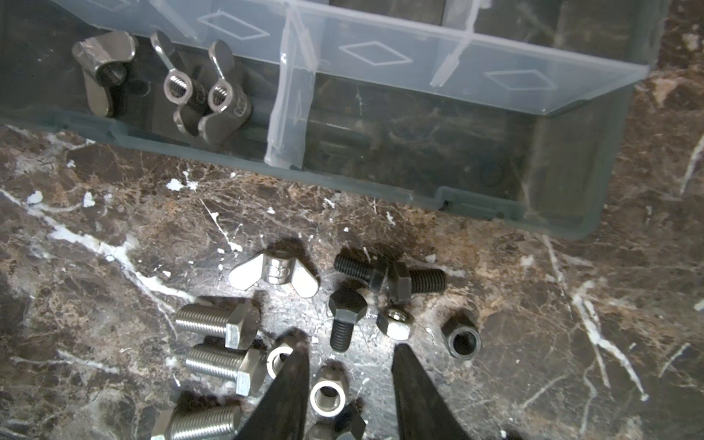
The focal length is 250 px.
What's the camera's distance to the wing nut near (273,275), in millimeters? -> 151 millimeters
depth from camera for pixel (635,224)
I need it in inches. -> 6.2 inches
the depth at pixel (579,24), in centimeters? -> 15.0 centimeters
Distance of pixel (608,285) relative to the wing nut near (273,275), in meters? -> 0.215 meters
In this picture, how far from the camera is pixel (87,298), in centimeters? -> 17.6 centimeters
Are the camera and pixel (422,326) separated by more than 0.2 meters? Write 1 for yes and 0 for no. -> 0
